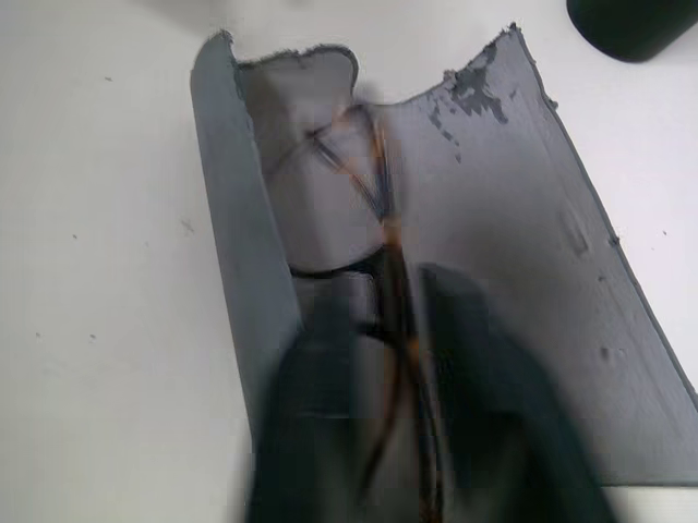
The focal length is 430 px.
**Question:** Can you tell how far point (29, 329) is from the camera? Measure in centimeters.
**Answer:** 11.4 cm.

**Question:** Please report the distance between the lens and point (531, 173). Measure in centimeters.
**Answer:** 13.7 cm.

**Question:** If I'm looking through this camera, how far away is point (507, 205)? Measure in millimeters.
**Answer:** 139 mm.

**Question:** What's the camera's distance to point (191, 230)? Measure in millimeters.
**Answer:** 132 mm.

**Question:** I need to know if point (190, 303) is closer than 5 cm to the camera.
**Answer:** No.

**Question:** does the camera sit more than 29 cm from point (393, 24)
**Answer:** No.

